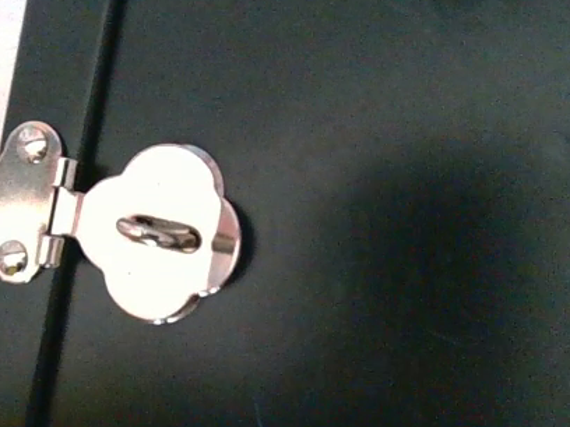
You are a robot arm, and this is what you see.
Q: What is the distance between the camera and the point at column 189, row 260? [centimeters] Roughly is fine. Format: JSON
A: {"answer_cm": 7}
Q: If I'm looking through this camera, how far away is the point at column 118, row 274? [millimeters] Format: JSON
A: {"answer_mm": 74}
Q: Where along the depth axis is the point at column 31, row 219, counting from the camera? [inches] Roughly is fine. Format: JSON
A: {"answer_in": 3}
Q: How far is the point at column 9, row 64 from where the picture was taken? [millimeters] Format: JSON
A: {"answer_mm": 292}
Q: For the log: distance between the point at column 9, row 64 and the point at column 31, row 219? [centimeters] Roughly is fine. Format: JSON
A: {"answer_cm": 25}
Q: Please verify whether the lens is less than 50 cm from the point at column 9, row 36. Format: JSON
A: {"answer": true}
